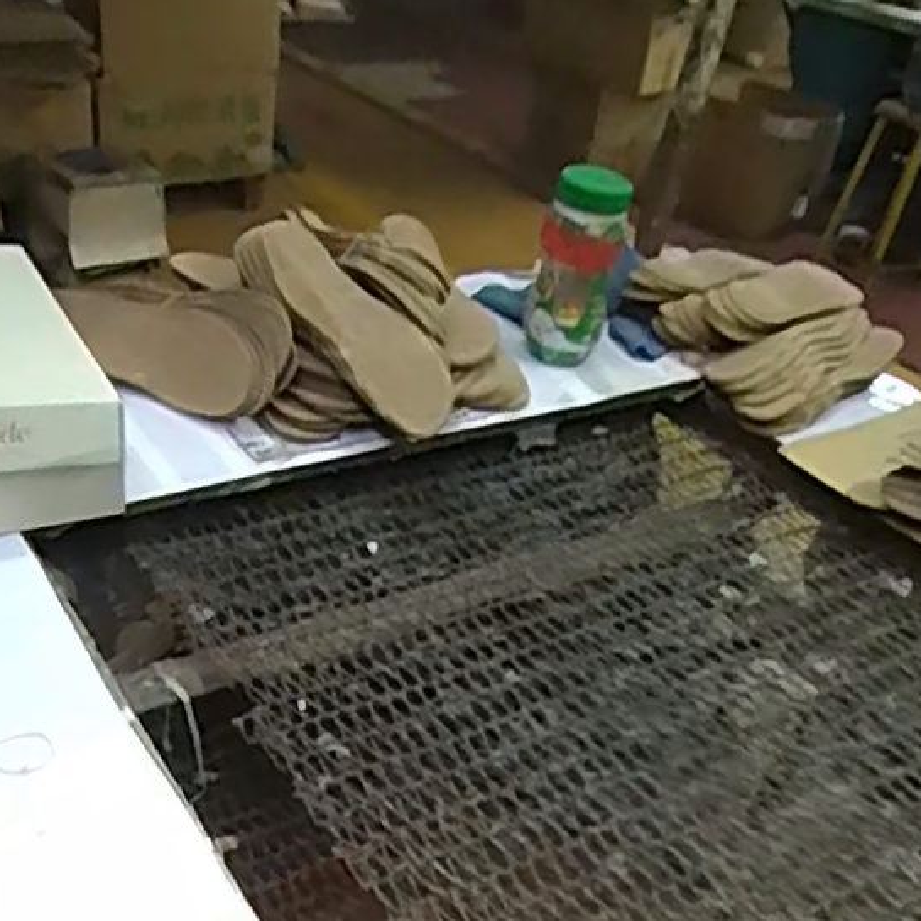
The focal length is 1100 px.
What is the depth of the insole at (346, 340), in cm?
107.0
